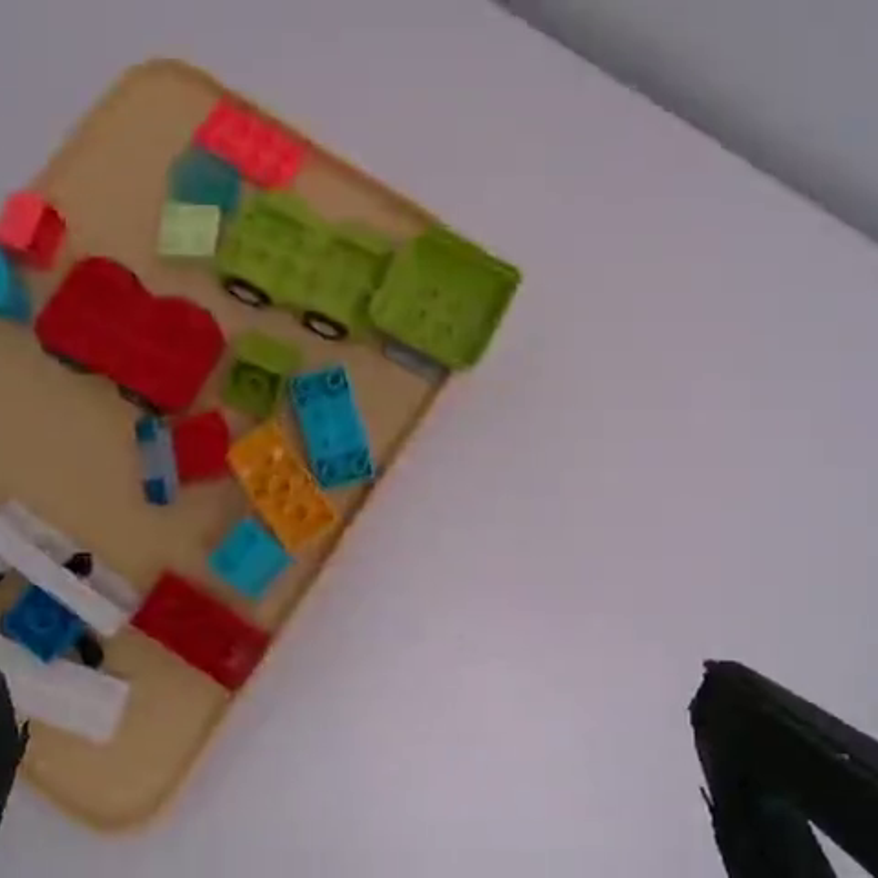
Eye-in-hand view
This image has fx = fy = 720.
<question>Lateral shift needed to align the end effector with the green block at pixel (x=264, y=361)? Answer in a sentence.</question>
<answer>Seen from the wrist camera, the green block at pixel (x=264, y=361) is offset from the fingertips by 50mm left.</answer>
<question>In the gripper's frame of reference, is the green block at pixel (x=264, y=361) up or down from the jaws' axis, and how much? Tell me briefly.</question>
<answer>Go 55mm down.</answer>
